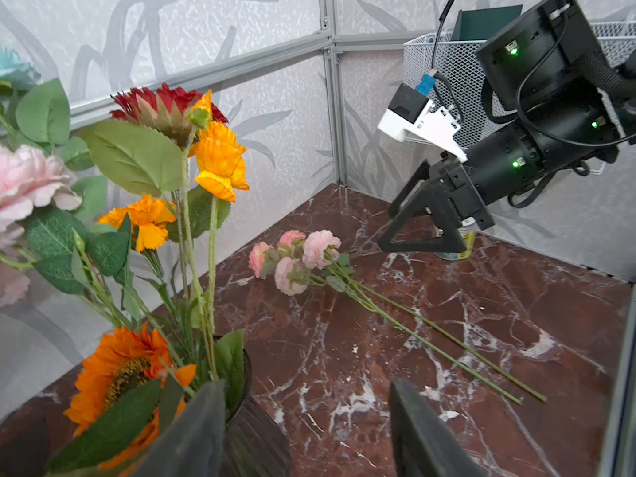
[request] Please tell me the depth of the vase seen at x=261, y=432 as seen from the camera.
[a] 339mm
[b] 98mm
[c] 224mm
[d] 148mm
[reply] [a] 339mm
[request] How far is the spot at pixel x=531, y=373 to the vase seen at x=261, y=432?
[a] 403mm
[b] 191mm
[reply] [a] 403mm
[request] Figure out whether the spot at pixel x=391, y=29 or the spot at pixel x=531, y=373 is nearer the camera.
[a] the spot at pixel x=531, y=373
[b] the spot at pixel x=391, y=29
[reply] [a] the spot at pixel x=531, y=373
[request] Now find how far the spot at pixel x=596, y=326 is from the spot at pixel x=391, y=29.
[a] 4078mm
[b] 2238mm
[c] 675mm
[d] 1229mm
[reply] [c] 675mm
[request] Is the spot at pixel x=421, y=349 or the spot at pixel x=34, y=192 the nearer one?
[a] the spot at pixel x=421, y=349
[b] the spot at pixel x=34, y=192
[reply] [b] the spot at pixel x=34, y=192
